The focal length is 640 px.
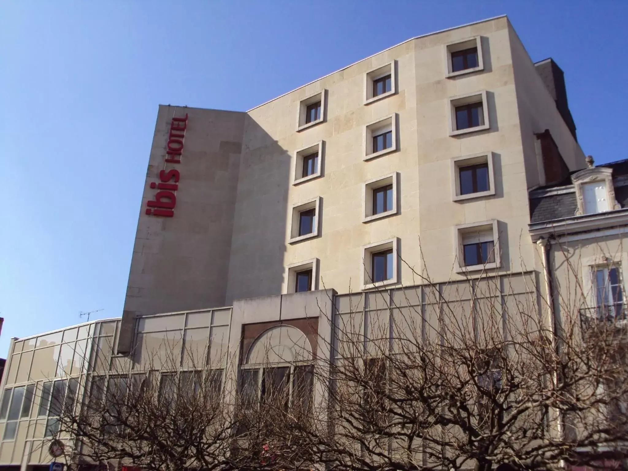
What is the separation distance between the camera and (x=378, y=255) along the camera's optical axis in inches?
1033

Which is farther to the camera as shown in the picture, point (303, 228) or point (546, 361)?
point (303, 228)

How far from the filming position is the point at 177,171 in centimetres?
3294

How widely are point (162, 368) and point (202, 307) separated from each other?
5745 mm

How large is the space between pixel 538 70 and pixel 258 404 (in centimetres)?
2442

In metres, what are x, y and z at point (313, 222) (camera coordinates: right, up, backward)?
(-0.02, 0.60, -28.91)

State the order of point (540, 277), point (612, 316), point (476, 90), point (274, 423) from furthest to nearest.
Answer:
point (476, 90) > point (540, 277) > point (274, 423) > point (612, 316)

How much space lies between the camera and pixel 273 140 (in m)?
32.4

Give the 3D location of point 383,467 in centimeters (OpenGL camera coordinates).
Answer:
(142, -472, -1306)

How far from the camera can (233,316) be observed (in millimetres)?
25188

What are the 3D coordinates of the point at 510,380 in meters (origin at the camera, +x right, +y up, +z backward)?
(3.71, -2.72, -12.12)

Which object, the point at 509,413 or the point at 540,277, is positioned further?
the point at 540,277

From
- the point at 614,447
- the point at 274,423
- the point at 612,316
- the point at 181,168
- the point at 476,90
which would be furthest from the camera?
the point at 181,168

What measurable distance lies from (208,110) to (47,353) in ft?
48.3

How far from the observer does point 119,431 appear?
66.4ft

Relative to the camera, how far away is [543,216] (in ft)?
72.6

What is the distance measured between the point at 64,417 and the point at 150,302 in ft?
30.6

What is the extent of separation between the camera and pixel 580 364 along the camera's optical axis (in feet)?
41.4

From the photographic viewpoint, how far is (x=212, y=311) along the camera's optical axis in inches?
1030

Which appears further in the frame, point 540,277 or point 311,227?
point 311,227

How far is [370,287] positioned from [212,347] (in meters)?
6.66

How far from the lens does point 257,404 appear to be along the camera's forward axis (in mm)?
20719

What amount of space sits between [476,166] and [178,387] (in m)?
14.1
